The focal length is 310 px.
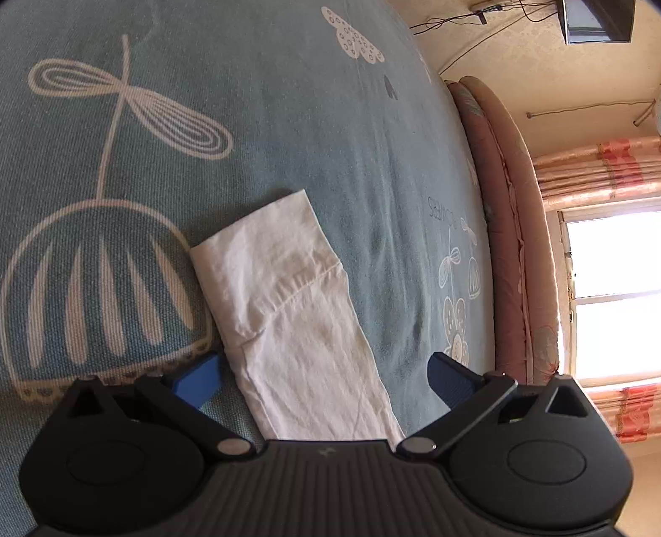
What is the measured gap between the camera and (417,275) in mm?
302

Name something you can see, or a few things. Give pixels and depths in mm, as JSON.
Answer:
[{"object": "bed", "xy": [288, 101], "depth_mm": 174}]

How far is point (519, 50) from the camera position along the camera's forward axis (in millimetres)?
1165

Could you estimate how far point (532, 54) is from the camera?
1.166 m

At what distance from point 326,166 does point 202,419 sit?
0.168m

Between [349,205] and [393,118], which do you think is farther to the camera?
[393,118]

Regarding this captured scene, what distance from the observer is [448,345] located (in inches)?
14.96

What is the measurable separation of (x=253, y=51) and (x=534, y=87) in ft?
7.058

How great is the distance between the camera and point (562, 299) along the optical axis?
191.6 cm

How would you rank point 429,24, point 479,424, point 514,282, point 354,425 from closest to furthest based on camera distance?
point 479,424 → point 354,425 → point 514,282 → point 429,24

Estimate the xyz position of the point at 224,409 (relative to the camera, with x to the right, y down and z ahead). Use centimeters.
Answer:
(-4.7, 6.2, 12.3)

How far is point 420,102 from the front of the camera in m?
0.443

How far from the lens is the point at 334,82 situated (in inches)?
8.75

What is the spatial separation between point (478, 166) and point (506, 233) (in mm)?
225

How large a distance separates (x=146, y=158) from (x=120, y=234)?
0.033m

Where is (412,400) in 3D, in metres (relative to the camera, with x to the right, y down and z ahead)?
(0.076, 0.122, 0.268)

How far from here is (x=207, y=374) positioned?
4.39 inches

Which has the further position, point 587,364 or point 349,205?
point 587,364
